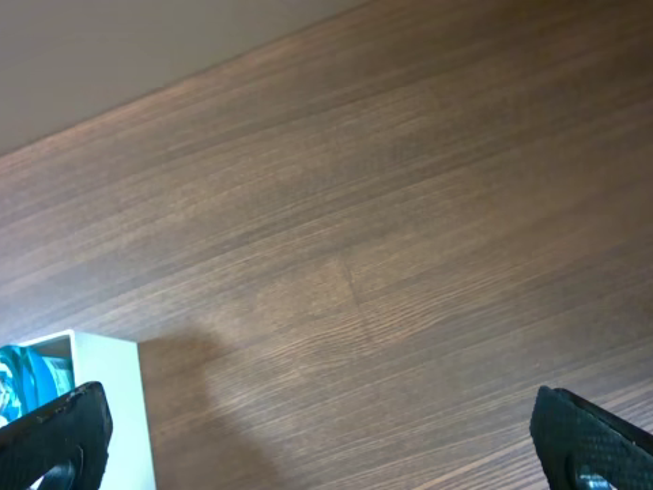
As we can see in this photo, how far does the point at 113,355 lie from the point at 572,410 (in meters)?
0.40

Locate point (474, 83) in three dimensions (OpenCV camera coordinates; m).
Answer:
(0.168, -0.184, 0.498)

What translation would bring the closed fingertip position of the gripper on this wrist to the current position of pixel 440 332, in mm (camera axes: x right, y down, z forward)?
(106, 48, 321)

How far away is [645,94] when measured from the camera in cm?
47.2

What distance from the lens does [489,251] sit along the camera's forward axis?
1.429 feet

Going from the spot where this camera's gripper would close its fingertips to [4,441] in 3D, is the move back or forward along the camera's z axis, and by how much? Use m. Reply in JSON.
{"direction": "back", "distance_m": 0.029}

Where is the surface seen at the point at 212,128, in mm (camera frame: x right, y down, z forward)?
(-132, -136, 516)

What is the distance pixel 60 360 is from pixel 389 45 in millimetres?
475

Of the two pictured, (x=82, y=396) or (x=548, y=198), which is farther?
(x=548, y=198)

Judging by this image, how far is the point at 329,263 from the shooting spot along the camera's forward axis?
1.473 ft

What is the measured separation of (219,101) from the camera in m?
0.53

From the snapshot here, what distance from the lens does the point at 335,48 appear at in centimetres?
53.4

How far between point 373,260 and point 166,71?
33.4 centimetres

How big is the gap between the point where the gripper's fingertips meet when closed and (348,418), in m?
0.33

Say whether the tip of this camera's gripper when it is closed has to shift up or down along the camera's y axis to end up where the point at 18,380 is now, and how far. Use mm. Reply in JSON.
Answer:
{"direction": "down", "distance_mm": 61}

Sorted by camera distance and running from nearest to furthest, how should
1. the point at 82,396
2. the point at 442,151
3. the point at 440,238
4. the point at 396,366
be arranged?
the point at 82,396, the point at 396,366, the point at 440,238, the point at 442,151

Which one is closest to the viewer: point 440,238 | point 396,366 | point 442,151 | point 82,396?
point 82,396

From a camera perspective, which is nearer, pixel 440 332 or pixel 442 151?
pixel 440 332

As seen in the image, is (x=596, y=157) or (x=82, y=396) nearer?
(x=82, y=396)

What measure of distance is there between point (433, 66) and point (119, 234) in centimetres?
40.5

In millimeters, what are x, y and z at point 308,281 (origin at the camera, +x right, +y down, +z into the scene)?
(-18, 36, 446)

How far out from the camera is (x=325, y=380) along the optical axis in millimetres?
413

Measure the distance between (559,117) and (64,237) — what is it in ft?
1.84

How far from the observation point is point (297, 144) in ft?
1.63

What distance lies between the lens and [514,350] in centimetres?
40.3

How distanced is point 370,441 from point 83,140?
0.47 meters

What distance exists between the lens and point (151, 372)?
433 millimetres
